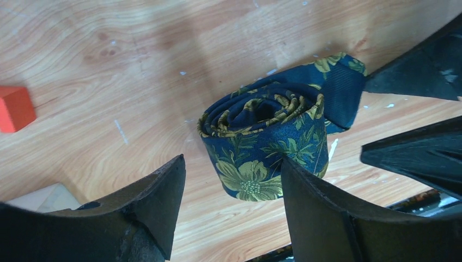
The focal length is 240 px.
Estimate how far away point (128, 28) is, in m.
0.162
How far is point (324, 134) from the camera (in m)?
0.151
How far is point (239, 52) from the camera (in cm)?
18.0
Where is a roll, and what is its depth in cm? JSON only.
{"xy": [266, 143], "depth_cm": 13.7}
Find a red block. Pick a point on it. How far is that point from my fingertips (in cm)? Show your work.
Where the fingertips would meet: at (232, 160), depth ≈ 14.9 cm
Red block: at (15, 108), depth ≈ 15.7 cm
Forward = object depth − fingertip depth = 15.7 − 14.9 = 0.8 cm
Right of the fingertips ≈ -14.6 cm
Down from the fingertips ≈ -3.4 cm
Straight-line distance = √(forward² + right² + down²) = √(0.8² + (-14.6)² + (-3.4)²) = 15.0 cm
